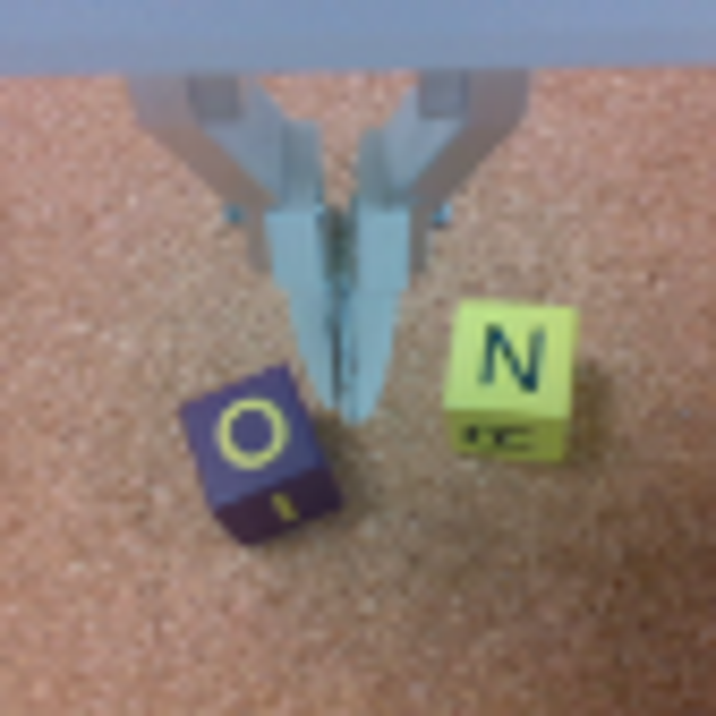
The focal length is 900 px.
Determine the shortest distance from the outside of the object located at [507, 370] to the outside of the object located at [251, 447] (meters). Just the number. 0.036
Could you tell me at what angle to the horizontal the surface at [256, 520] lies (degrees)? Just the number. 88
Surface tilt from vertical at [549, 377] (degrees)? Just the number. 88
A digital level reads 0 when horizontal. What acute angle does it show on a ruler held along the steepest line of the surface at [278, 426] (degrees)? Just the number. 0
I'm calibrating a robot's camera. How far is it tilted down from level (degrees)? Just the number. 60
